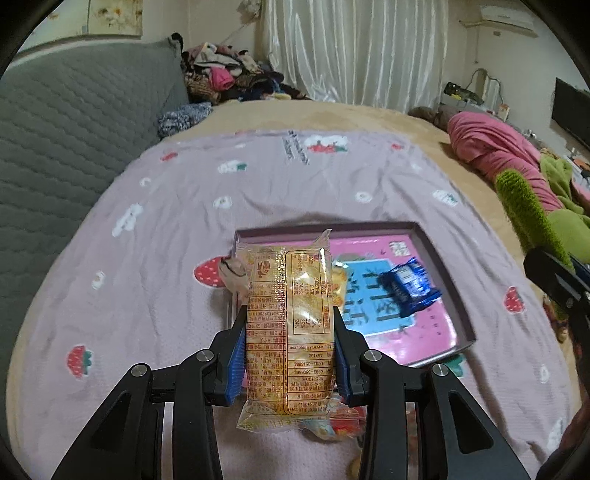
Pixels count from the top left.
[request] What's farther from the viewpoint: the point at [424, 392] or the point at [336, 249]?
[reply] The point at [336, 249] sits farther back.
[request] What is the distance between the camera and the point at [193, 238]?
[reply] I'd say 0.354 metres.
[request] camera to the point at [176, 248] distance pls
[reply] Around 0.340 metres.
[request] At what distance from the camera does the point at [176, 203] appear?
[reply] Approximately 0.414 metres.
